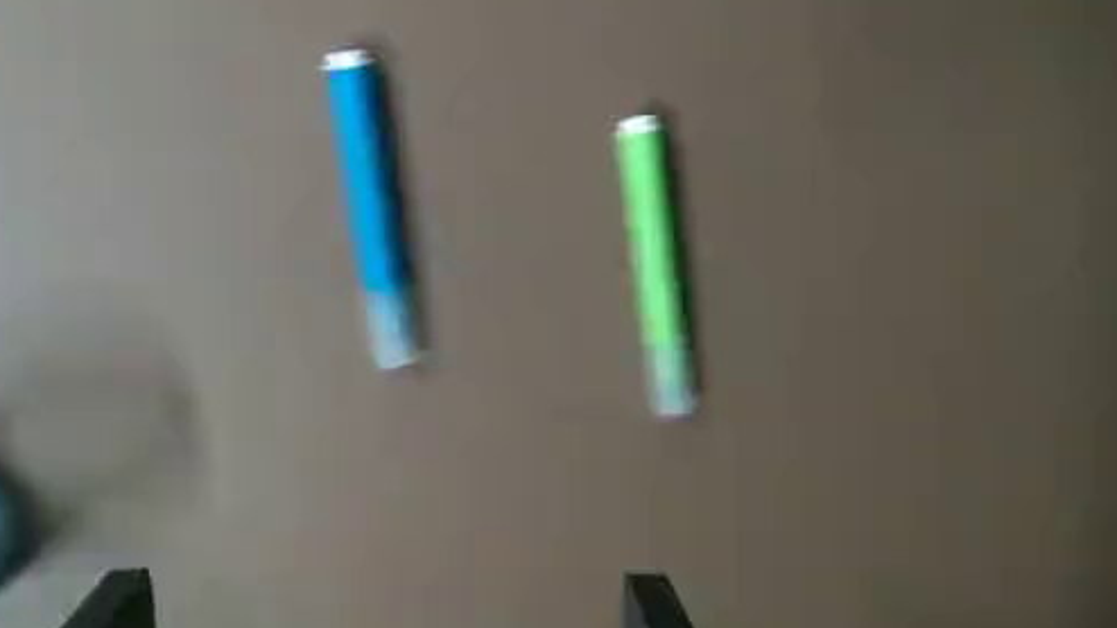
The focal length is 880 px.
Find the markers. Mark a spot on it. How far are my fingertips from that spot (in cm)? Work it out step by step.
Where the fingertips would meet: at (393, 588), depth: about 15.6 cm
Markers: at (374, 208), depth: about 37.0 cm
Ahead = object depth - fingertip depth = 37.0 - 15.6 = 21.4 cm
Right of the fingertips: about -2.0 cm
Down from the fingertips: about -8.5 cm
Straight-line distance = sqrt(ahead^2 + right^2 + down^2) = sqrt(21.4^2 + (-2.0)^2 + (-8.5)^2) = 23.1 cm
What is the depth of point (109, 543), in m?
0.405
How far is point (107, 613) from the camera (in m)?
0.124
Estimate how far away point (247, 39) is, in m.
0.360
